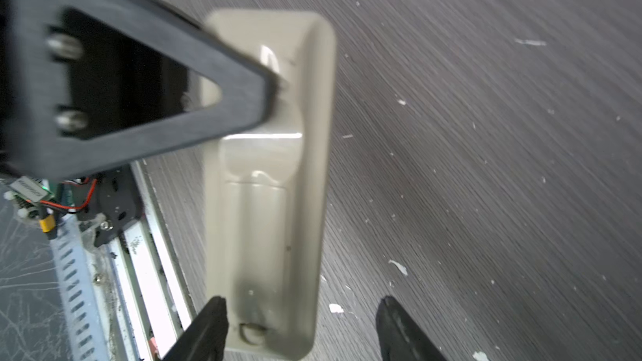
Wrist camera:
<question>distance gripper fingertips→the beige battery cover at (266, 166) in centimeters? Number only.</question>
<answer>4.9</answer>
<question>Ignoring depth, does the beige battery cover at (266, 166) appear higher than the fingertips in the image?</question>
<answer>yes</answer>
